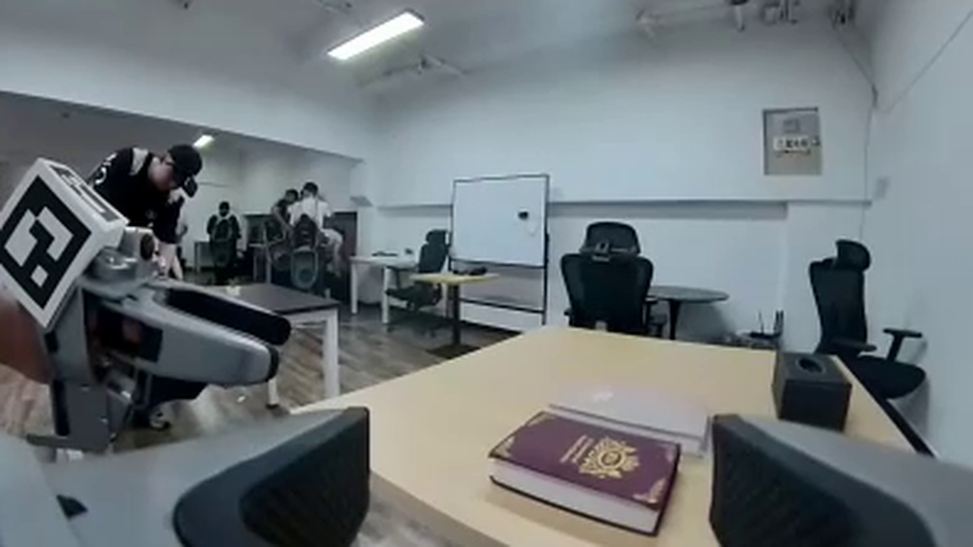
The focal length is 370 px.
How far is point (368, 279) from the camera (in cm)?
507.5
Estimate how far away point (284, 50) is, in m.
3.754
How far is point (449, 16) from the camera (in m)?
3.318
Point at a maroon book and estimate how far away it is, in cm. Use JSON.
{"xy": [582, 466], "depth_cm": 41.2}
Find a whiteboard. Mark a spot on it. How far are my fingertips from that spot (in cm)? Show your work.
Where the fingertips would meet: at (510, 410), depth ≈ 10.7 cm
Whiteboard: at (501, 213), depth ≈ 377.2 cm
Forward = object depth - fingertip depth = 377.2 - 10.7 = 366.5 cm
Right of the fingertips ≈ -32.4 cm
Down from the fingertips ≈ -28.3 cm
Total distance = √(forward² + right² + down²) = √(366.5² + (-32.4)² + (-28.3)²) = 369.0 cm
